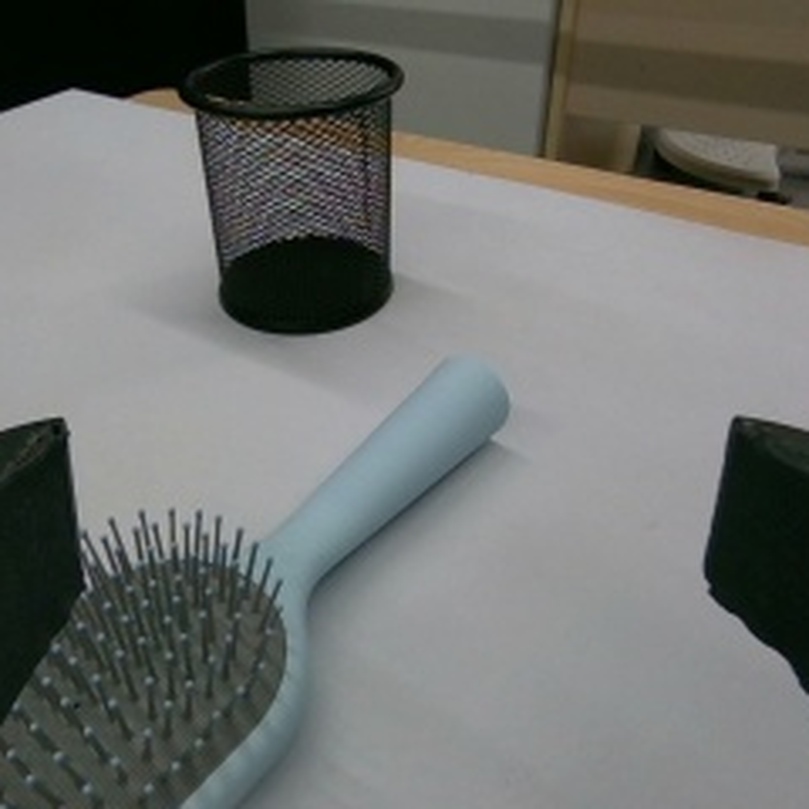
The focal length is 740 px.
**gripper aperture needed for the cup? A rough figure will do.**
Approx. 3 inches

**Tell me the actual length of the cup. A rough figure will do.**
Approx. 5 inches

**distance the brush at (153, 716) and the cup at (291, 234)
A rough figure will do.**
Approx. 8 inches

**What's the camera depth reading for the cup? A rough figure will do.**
Approx. 12 inches

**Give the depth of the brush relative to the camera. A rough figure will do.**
Approx. 6 inches

